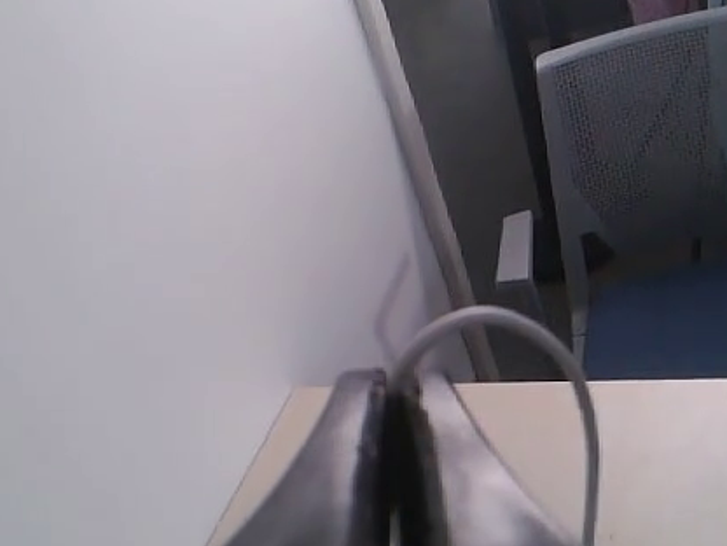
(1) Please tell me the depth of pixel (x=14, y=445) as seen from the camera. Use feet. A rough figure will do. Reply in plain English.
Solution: The distance between the lens and pixel (x=14, y=445) is 2 ft.
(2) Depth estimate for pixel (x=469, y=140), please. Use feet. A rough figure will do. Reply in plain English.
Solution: The estimated depth of pixel (x=469, y=140) from the camera is 9 ft.
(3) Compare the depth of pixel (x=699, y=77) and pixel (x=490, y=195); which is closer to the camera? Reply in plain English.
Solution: From the camera's viewpoint, the closer of pixel (x=699, y=77) and pixel (x=490, y=195) is pixel (x=699, y=77).
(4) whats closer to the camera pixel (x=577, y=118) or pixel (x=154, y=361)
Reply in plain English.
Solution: Comparing pixel (x=577, y=118) and pixel (x=154, y=361), the smaller distance from the camera belongs to pixel (x=154, y=361).
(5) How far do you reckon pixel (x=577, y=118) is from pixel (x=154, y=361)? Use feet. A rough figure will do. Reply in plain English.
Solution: From pixel (x=577, y=118) to pixel (x=154, y=361) it is 3 ft.
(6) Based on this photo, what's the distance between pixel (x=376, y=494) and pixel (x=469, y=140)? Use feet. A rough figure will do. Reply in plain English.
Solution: Between pixel (x=376, y=494) and pixel (x=469, y=140), the distance is 9 ft.
